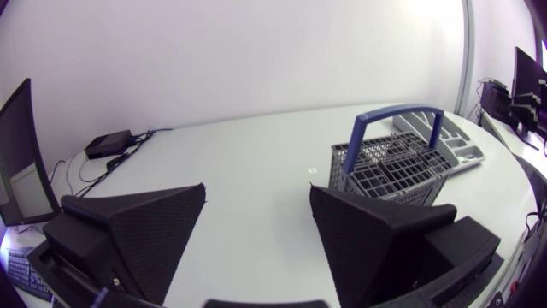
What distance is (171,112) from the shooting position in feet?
2.399

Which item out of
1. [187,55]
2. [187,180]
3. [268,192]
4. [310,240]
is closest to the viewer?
[310,240]

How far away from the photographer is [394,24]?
628 millimetres

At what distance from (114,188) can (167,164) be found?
197 mm

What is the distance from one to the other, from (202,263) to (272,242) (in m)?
0.131

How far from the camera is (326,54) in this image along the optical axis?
2.264 ft

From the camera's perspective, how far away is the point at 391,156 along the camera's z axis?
28.8 centimetres

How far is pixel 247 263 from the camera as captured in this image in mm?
273

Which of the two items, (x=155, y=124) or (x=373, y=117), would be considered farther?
(x=155, y=124)

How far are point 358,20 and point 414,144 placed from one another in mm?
593

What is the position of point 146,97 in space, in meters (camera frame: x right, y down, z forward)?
(-0.492, -0.172, 0.681)

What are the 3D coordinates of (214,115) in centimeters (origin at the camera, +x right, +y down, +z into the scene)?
(-20.9, -10.0, 76.6)

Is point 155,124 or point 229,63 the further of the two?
point 155,124

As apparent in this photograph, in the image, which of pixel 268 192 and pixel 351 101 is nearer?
pixel 268 192

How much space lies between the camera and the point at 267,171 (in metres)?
0.481

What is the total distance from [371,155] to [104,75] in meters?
0.974

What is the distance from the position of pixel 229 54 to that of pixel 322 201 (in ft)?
2.223

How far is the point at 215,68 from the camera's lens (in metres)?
0.673

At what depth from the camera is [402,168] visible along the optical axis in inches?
10.18

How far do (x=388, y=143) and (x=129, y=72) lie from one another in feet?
2.920

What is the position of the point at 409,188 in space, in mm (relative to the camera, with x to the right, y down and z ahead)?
(211, 72, 220)

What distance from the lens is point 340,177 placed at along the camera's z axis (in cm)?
29.2

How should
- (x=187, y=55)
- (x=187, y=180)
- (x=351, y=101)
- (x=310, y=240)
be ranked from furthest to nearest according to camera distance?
1. (x=351, y=101)
2. (x=187, y=55)
3. (x=187, y=180)
4. (x=310, y=240)
